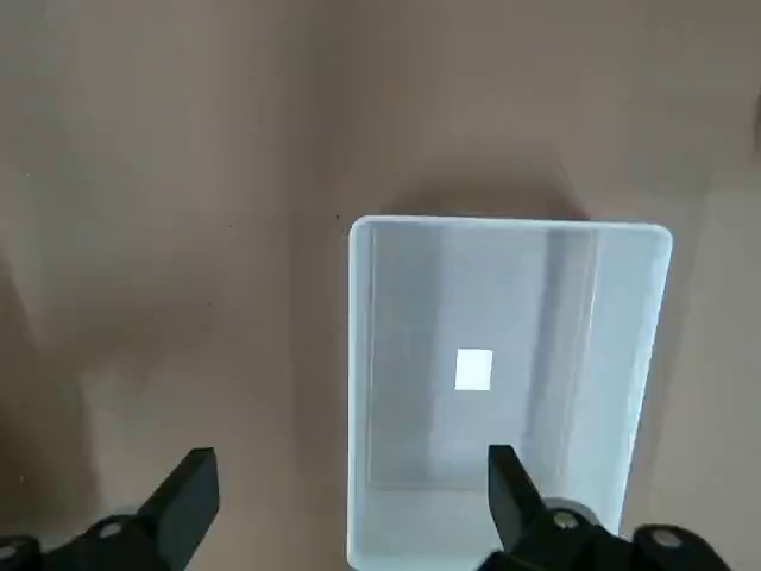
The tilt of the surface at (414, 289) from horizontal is 0 degrees.
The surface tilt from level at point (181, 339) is 0 degrees.
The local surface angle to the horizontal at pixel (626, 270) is 89 degrees.
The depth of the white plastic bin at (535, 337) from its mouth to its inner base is 92 mm.
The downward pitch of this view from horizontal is 76 degrees.
